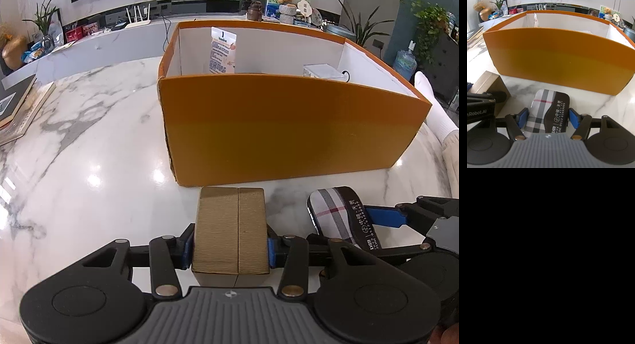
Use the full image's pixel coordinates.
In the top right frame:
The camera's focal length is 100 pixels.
(1) distance camera the plaid case at (549, 113)
Solution: 0.127 m
(2) Which of the two, the spot at pixel (542, 25) or the spot at pixel (602, 61), is further from the camera?
Solution: the spot at pixel (542, 25)
(3) Can you tell how far the spot at pixel (544, 14) is from the camera?
Solution: 0.265 m
(4) Which one is less deep in the scene, the spot at pixel (493, 84) or the spot at pixel (510, 24)?
Solution: the spot at pixel (493, 84)
(5) Find the depth of the spot at pixel (528, 42).
Solution: 0.137 m
(6) Along the viewing direction, how far away is the spot at pixel (524, 112)?
Solution: 0.115 m
(7) Judging from the image, how far is the spot at pixel (542, 25) from the spot at pixel (524, 112)?
Solution: 0.306 m
